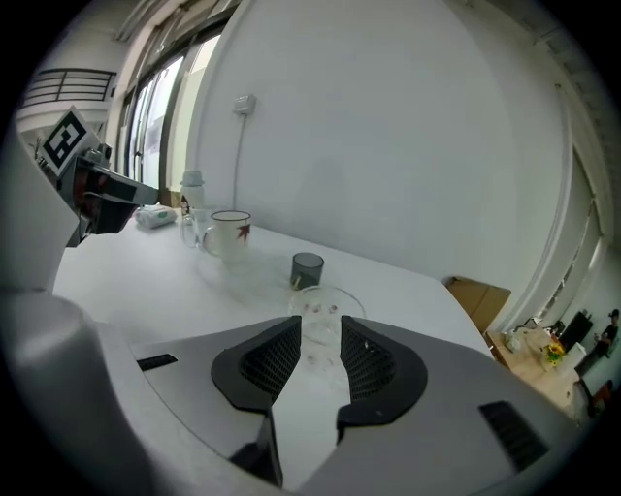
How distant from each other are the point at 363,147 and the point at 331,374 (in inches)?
23.34

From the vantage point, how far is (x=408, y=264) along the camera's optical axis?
540mm

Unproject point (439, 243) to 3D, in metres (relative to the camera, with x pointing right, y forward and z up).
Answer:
(0.499, 0.484, 0.011)

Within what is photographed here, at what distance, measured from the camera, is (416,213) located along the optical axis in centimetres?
47.2

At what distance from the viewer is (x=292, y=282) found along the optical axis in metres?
0.24

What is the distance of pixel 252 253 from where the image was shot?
0.34 metres

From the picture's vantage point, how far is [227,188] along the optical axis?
60.2 centimetres

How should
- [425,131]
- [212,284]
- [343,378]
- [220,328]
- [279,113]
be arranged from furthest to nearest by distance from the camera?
1. [279,113]
2. [425,131]
3. [212,284]
4. [220,328]
5. [343,378]

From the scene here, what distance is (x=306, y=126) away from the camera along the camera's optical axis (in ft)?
1.48

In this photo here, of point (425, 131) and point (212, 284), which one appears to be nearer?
point (212, 284)

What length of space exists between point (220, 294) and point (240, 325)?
68 mm

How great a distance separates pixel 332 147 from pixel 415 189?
1.094ft

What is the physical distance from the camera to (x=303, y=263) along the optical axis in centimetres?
24.6

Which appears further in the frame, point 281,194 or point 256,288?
point 281,194

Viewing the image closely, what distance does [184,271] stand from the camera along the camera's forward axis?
8.86 inches

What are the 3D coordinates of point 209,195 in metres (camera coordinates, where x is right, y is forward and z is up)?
(-0.543, 0.637, 0.264)

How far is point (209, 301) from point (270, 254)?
18.2 cm
